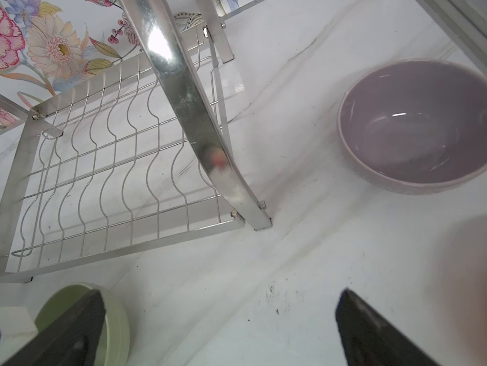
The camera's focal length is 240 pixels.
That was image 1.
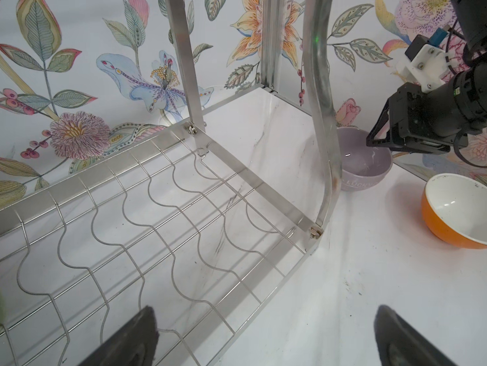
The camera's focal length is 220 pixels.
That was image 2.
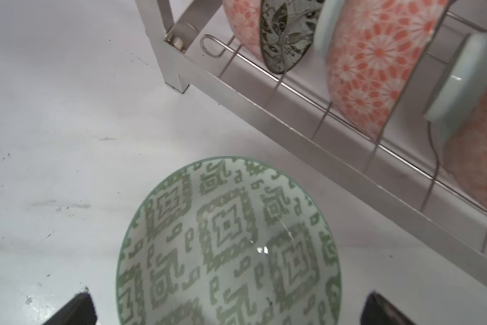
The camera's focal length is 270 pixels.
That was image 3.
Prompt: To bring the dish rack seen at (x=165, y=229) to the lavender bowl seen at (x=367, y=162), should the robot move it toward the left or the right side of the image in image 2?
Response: right

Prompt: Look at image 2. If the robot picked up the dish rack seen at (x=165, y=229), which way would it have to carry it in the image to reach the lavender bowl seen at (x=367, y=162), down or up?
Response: up

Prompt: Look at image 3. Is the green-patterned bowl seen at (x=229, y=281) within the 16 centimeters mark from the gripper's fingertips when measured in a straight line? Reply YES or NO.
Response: YES

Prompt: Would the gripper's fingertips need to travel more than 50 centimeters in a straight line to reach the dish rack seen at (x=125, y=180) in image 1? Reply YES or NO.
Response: NO

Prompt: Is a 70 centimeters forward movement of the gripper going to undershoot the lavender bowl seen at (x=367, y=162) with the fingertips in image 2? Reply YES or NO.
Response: NO

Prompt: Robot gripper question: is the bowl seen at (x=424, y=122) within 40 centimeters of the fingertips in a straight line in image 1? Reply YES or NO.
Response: YES

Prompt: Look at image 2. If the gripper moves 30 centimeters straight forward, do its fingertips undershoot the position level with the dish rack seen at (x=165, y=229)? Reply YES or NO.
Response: NO

